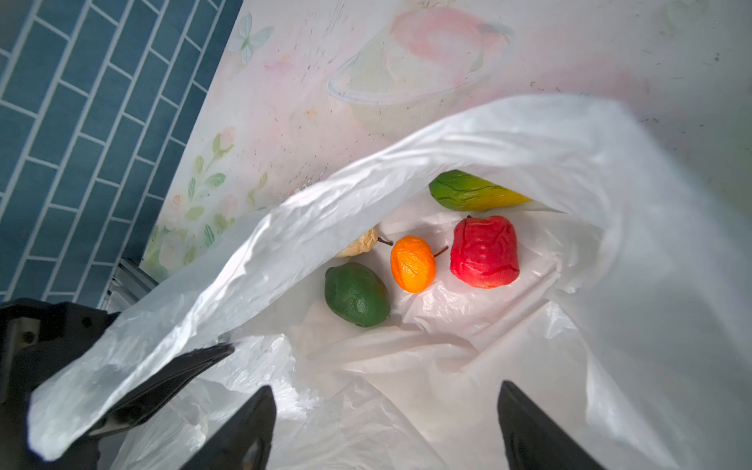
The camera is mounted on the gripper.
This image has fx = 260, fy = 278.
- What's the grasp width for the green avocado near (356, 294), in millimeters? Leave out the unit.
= 71
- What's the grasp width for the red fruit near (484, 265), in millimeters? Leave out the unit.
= 65
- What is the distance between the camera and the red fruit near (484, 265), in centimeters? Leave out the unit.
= 26.3
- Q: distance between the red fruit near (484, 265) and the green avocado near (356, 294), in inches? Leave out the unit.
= 5.4
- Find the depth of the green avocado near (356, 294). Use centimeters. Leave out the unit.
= 29.6
